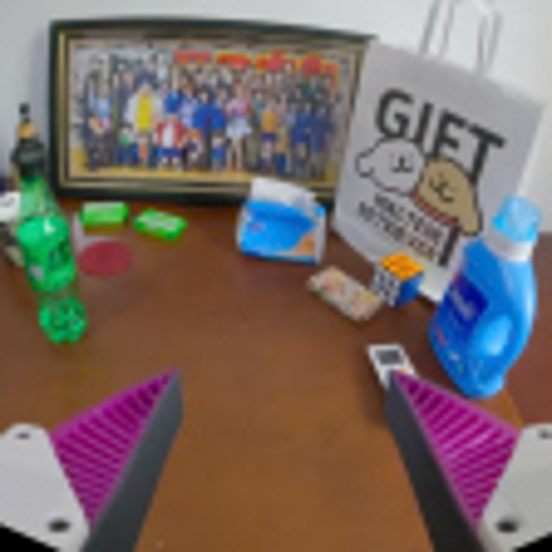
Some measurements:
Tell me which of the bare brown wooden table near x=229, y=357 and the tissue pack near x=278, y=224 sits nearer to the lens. The bare brown wooden table.
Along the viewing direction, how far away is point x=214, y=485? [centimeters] Approximately 39.3 cm.
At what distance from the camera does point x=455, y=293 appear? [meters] Approximately 0.517 m.
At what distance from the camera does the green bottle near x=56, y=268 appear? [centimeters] Approximately 43.8 cm.
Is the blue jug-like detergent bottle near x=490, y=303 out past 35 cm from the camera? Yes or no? Yes.
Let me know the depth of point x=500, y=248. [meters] Approximately 0.441 m.
